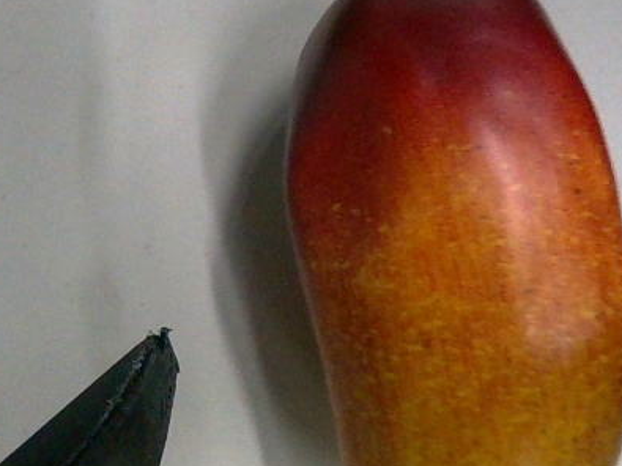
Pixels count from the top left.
the dark red mango at pixel (466,263) distance to camera (millimeters) = 92
the surface at (19,194) or the surface at (380,199) farther away = surface at (19,194)
lens-to-surface at (490,125) distance (millimeters) = 93
the surface at (610,66) observed depth (millimeters) = 157
the surface at (181,348) depth value (millimeters) = 149
